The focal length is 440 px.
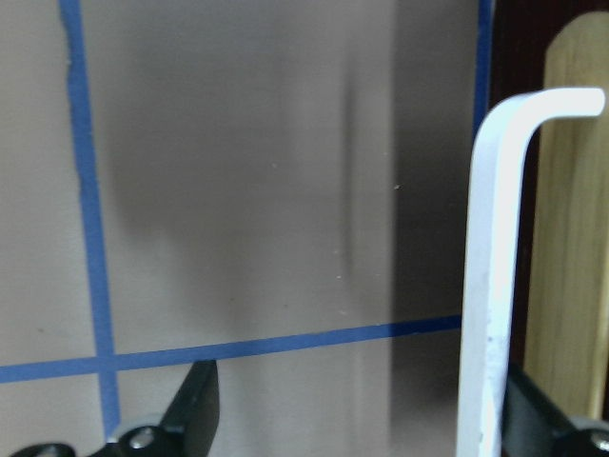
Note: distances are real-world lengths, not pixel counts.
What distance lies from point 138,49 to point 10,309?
0.155m

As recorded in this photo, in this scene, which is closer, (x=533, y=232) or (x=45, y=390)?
(x=533, y=232)

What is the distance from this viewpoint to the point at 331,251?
0.279 m

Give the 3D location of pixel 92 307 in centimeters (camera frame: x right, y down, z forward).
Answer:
(-11.9, 4.3, 24.6)

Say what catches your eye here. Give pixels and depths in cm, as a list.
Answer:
- white handle (490, 268): 13.5 cm

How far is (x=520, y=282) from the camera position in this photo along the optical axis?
20.1 centimetres

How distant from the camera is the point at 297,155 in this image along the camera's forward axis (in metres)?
0.264

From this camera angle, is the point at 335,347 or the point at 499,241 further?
the point at 335,347

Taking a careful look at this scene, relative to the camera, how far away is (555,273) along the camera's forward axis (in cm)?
16.6

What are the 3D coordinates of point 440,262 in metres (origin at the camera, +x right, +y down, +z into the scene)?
(0.091, 0.022, 0.302)

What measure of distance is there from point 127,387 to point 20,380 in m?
0.056

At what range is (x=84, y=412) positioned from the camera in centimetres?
25.3

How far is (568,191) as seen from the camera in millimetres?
160

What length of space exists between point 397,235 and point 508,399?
166mm

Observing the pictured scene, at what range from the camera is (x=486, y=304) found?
135mm

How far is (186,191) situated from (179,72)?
0.065 m

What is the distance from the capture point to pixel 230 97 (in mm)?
248
